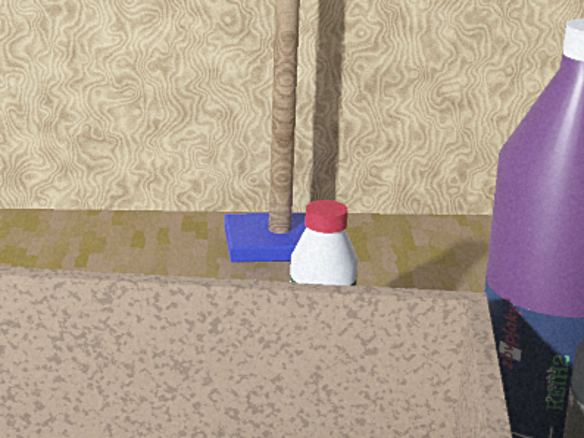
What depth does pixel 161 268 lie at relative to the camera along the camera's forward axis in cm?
114.6

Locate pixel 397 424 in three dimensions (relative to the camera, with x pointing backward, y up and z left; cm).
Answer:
(-76.8, -11.8, -6.1)

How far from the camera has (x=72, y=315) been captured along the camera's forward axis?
2.463 feet

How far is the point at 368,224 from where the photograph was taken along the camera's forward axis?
49.14 inches

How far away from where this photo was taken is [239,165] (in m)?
1.246

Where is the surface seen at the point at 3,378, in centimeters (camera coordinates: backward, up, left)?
(-77.0, -9.3, 16.8)

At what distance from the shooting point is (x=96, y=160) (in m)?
1.238

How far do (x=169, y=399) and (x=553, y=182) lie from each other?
0.820 feet

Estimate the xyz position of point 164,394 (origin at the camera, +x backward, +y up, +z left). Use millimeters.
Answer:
(-769, -102, 74)

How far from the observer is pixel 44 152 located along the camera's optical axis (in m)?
1.232

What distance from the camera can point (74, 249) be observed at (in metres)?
1.176

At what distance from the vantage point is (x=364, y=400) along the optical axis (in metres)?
0.763

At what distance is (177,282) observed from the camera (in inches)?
29.19
